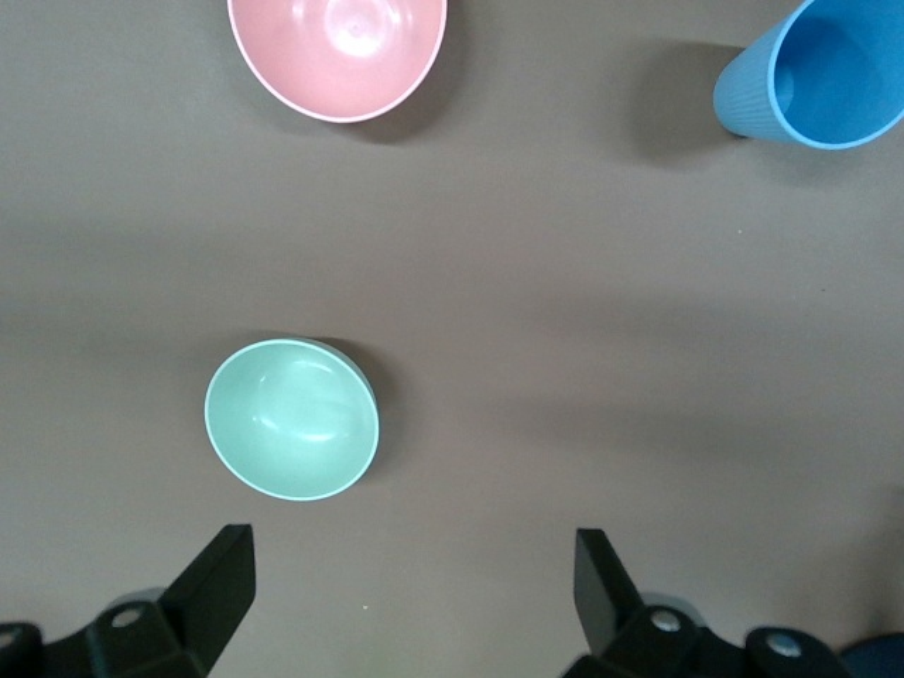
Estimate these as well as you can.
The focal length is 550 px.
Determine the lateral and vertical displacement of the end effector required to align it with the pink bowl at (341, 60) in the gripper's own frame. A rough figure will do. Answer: 67 mm to the left, then 230 mm up
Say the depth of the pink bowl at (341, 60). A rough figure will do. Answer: approx. 379 mm
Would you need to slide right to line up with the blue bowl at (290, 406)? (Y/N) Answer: N
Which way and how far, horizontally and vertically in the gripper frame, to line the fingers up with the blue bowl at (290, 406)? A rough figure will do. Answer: 127 mm to the left, then 30 mm down
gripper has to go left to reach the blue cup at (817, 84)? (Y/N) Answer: N
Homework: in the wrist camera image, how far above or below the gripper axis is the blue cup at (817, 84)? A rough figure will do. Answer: 206 mm up
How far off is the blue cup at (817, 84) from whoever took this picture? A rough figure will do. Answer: approx. 358 mm
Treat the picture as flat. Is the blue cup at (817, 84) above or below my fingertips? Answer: above
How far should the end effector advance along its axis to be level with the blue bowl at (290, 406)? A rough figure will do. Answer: approx. 299 mm
